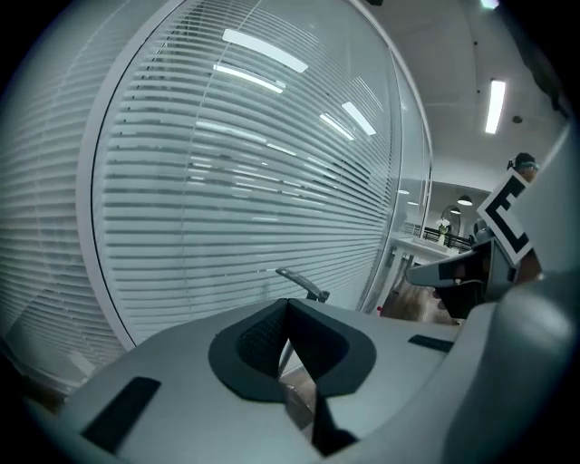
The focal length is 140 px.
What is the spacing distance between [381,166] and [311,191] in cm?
44.0

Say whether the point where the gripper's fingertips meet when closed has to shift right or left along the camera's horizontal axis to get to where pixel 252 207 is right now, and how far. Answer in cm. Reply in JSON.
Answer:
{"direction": "left", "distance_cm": 8.2}

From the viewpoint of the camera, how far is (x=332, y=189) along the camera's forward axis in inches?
14.61

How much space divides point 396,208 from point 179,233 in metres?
0.950

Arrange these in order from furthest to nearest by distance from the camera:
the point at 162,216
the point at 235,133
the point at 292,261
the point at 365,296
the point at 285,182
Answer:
the point at 365,296, the point at 292,261, the point at 285,182, the point at 235,133, the point at 162,216

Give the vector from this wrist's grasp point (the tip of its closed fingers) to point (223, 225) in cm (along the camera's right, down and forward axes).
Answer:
(-13.2, -6.6, 13.3)

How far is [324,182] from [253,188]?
0.644ft

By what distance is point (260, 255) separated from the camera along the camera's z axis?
306 millimetres

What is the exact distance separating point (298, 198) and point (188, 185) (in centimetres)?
22.8

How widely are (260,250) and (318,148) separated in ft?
0.949

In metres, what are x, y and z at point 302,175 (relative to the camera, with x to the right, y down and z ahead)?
(0.030, -0.133, 0.306)

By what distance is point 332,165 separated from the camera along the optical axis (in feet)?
1.141

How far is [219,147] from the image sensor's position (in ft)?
0.658

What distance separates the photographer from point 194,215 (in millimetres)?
210

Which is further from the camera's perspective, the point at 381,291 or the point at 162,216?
the point at 381,291

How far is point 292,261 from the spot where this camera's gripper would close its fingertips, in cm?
25.5

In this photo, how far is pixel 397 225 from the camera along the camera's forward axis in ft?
2.452

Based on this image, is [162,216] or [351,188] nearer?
[162,216]

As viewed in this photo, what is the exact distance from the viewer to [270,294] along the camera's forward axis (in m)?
0.350

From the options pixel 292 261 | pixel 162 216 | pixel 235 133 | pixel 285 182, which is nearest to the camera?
pixel 162 216

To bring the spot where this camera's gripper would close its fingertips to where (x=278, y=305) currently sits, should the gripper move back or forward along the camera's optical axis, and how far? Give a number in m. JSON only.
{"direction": "back", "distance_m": 0.019}

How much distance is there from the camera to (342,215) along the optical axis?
1.389ft

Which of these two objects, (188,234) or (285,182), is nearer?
(188,234)

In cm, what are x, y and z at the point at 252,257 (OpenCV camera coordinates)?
(-8.2, 5.7, 29.6)

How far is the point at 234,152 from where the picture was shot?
0.712ft

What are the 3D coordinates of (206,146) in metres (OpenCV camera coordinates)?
(-0.140, -0.145, 0.188)

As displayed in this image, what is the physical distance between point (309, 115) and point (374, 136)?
351 mm
